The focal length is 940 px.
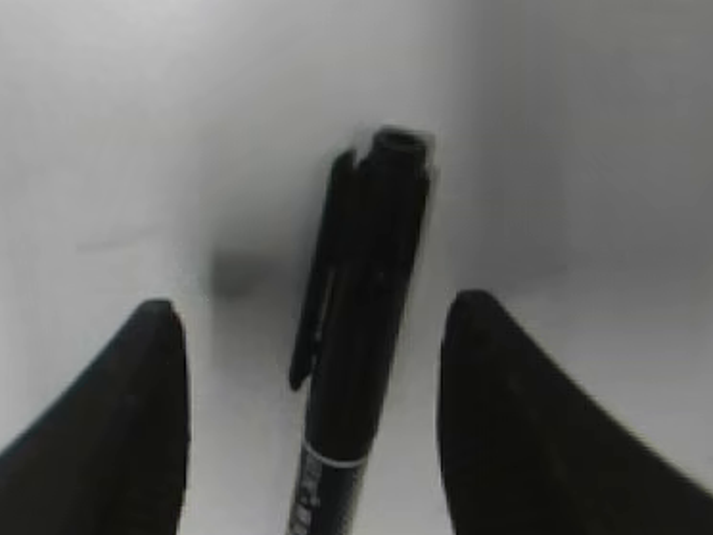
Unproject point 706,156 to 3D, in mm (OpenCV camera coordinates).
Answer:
(46, -15, 125)

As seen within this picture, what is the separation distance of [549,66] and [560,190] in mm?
17

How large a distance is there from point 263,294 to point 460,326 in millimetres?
33

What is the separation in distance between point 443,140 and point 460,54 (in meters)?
0.012

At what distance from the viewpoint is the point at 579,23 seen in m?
0.116

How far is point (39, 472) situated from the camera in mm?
80

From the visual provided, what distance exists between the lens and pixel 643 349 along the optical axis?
5.42 inches

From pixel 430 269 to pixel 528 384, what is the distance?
37mm

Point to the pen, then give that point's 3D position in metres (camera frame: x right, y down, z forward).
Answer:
(357, 365), at (0.000, 0.013, 0.132)

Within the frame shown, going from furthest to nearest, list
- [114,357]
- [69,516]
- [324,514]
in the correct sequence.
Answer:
[324,514]
[114,357]
[69,516]

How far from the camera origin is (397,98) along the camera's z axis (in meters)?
0.120

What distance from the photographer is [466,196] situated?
12.6cm

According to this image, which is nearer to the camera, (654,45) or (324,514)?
(654,45)

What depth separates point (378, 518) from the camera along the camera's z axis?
15.0cm

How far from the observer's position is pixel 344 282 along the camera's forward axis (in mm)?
128

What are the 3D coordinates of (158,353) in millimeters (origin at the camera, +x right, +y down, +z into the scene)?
(-21, 9, 101)

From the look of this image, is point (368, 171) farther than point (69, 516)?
Yes

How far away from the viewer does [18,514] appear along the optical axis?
74mm
